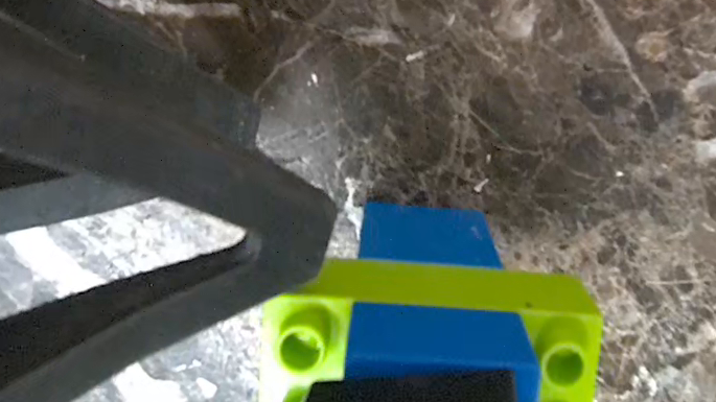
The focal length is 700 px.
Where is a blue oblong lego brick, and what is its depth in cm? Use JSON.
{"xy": [425, 235], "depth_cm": 16.6}
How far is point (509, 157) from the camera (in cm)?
18.7
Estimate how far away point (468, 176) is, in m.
0.19
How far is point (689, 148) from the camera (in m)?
0.19
